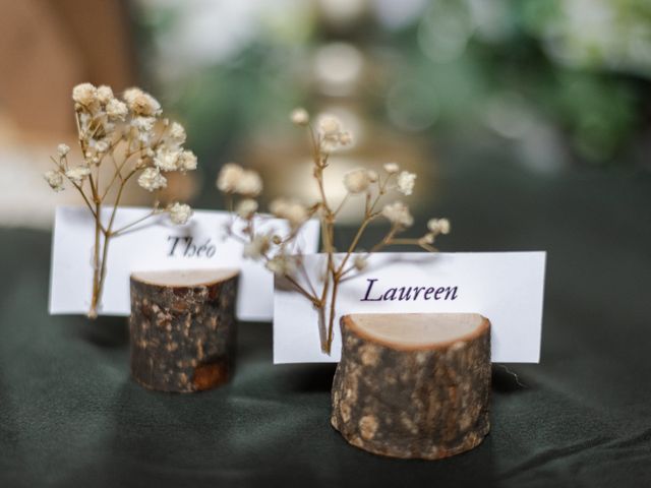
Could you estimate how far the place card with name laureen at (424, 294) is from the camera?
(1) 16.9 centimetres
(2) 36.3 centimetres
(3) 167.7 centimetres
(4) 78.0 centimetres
2
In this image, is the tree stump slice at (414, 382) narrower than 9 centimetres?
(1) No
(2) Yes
2
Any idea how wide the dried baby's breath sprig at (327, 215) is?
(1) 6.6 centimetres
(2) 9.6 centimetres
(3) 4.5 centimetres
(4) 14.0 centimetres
1
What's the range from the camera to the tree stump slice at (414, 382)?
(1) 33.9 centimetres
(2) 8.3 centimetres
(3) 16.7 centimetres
1
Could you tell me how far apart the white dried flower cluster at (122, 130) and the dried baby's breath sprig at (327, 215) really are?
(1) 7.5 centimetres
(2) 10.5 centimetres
1
